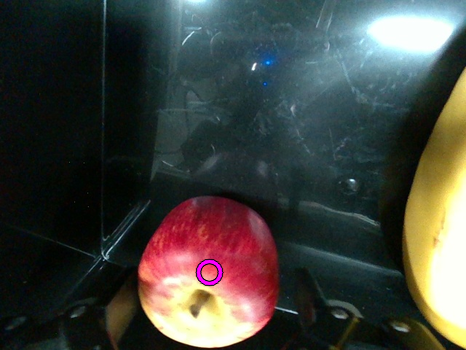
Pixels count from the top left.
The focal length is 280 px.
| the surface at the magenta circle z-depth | 4.7 inches. |
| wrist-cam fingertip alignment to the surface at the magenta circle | Left: 0.0 inches, up: 1.0 inches. |
